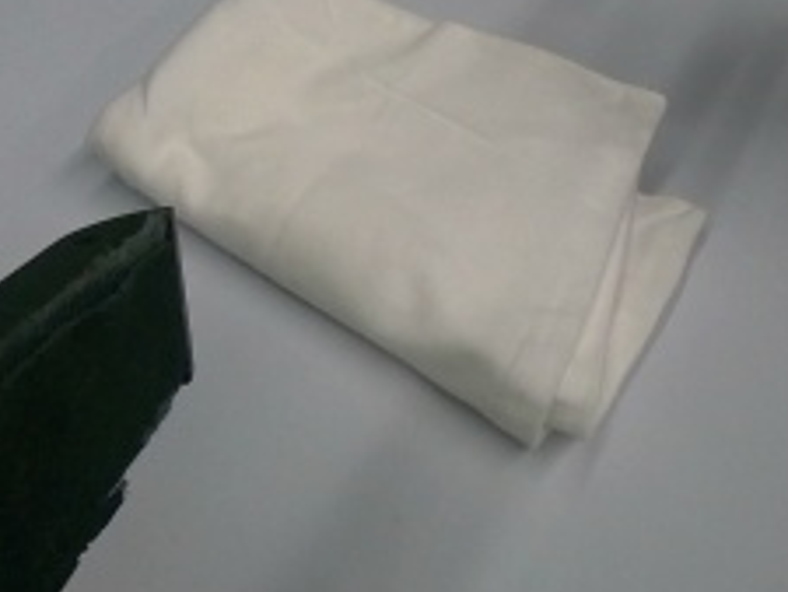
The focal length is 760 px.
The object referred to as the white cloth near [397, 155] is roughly 211 mm long.
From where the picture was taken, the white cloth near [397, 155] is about 290 mm away.
